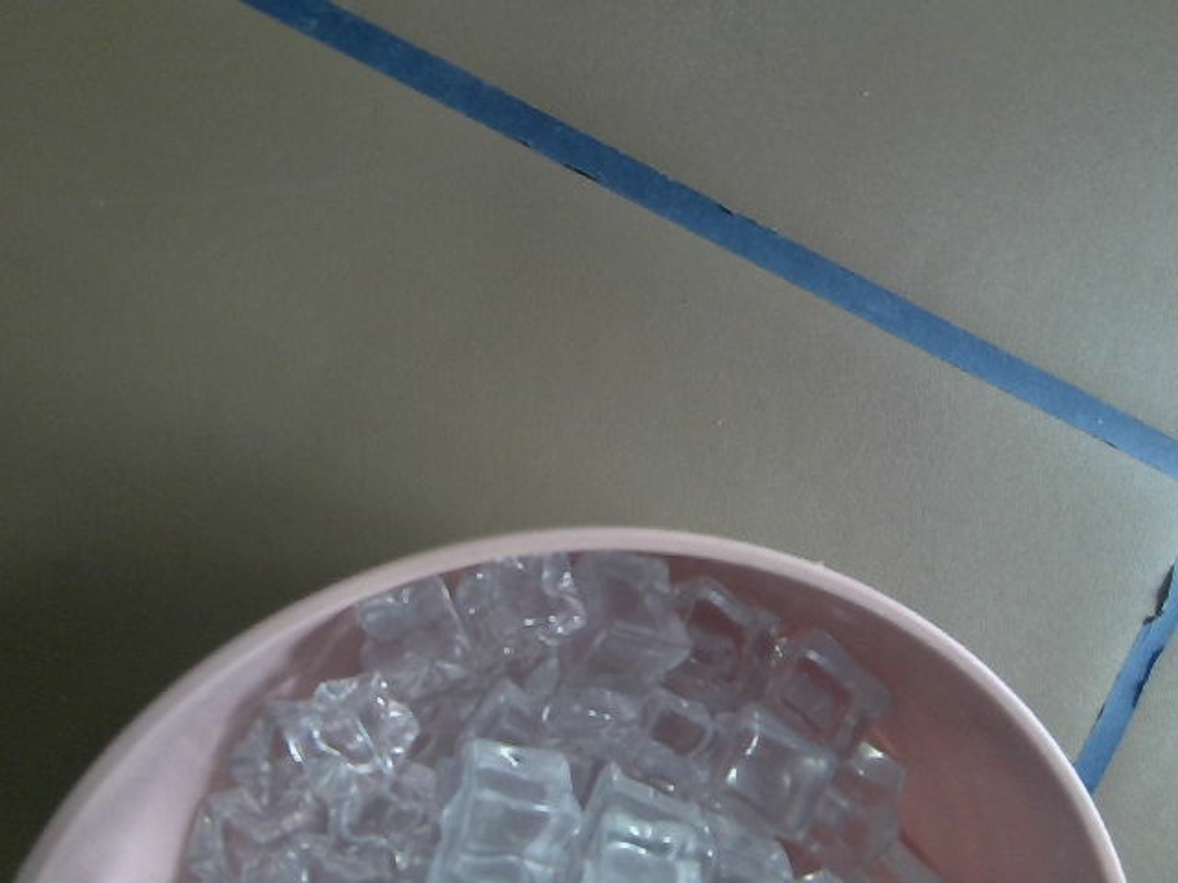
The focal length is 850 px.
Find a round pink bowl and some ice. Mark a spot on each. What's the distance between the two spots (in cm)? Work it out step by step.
Round pink bowl: pixel (1000, 808), depth ~ 17.1 cm
Ice: pixel (819, 685), depth ~ 18.9 cm
Gap across the image ~ 3.8 cm
Depth gap = 18.9 - 17.1 = 1.8 cm
Straight-line distance = sqrt(gap across the image**2 + depth gap**2) = sqrt(3.8**2 + 1.8**2) = 4.2 cm
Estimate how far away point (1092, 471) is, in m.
0.248
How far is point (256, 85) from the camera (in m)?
0.216
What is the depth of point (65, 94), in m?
0.212
